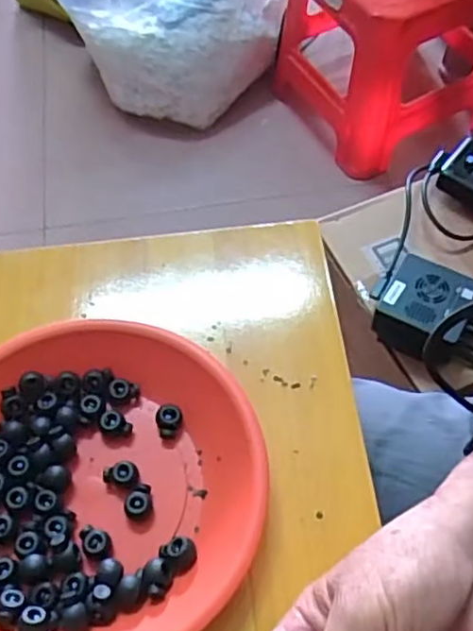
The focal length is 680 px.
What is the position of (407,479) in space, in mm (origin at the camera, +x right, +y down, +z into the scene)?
(118, 114, 467)

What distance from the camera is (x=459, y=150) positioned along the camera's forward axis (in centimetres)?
68.4

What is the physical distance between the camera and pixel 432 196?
2.288ft

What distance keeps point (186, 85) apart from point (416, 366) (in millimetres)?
656

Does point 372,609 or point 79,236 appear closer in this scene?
point 372,609

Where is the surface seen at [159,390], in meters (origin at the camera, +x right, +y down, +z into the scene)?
(-0.047, 0.046, 0.407)

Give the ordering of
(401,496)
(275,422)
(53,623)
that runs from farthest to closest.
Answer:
(401,496) > (275,422) > (53,623)

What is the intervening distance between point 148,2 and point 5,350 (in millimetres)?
811

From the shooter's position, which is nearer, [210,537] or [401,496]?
[210,537]

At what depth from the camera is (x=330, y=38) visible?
3.715 feet

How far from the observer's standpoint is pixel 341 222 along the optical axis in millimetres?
692

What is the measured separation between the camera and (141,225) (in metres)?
1.049

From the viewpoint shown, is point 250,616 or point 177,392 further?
point 177,392

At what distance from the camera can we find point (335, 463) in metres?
0.389

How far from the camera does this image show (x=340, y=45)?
1.154 meters

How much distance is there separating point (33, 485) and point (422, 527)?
212 mm

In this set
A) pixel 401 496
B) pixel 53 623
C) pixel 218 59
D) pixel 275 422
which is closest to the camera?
pixel 53 623

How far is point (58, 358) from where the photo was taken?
40.4 centimetres

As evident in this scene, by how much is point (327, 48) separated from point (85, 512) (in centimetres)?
98.4

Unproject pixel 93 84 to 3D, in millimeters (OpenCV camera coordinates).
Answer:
(-241, -388, 1152)

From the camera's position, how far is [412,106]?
102.2cm

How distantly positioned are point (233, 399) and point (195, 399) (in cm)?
2.6

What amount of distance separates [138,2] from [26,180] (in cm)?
34.3
